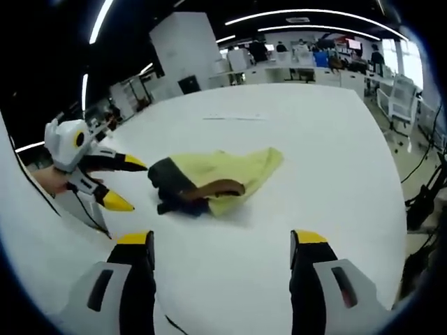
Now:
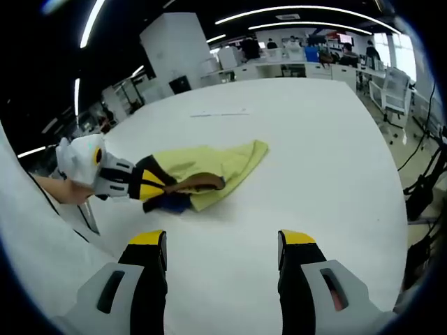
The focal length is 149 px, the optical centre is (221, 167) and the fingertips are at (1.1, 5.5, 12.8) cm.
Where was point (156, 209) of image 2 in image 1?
[171, 212]
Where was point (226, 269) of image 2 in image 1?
[242, 271]
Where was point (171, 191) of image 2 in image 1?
[194, 196]
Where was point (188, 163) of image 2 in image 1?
[208, 169]
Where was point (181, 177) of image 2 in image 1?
[201, 183]
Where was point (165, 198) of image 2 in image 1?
[183, 202]
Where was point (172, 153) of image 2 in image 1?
[190, 157]
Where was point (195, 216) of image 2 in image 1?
[212, 220]
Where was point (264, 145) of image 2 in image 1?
[279, 153]
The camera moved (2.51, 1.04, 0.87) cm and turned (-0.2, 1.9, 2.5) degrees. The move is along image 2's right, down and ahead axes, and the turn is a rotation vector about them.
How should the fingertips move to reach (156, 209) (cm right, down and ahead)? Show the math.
In image 1: (171, 212)
Lens distortion: too large to triangulate
Estimated depth: about 28.2 cm
Right of the camera: about -13.7 cm
Down from the camera: about 8.8 cm
From the fingertips = (right, down, depth) - fingertips = (-13.7, 8.8, 28.2) - (1.1, 5.5, 12.8) = (-14.8, 3.3, 15.4) cm
Between the fingers? no
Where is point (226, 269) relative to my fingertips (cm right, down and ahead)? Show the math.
In image 1: (242, 271)
Lens distortion: too large to triangulate
Estimated depth: about 16.3 cm
Right of the camera: about 0.7 cm
Down from the camera: about 13.4 cm
From the fingertips = (right, down, depth) - fingertips = (0.7, 13.4, 16.3) - (1.1, 5.5, 12.8) = (-0.4, 7.9, 3.5) cm
Between the fingers? no
